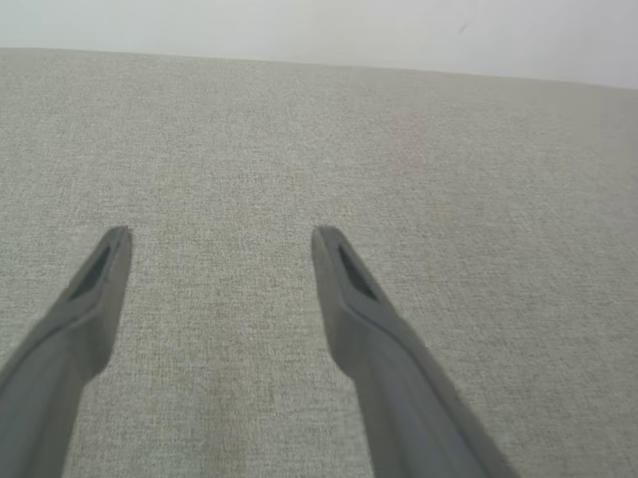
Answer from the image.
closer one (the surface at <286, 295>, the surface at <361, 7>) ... the surface at <286, 295>
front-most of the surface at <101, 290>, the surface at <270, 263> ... the surface at <101, 290>
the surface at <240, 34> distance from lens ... 0.55m
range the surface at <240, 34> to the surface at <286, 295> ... 0.44m
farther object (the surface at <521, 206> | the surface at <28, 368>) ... the surface at <521, 206>
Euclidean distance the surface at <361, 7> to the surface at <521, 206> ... 0.38m
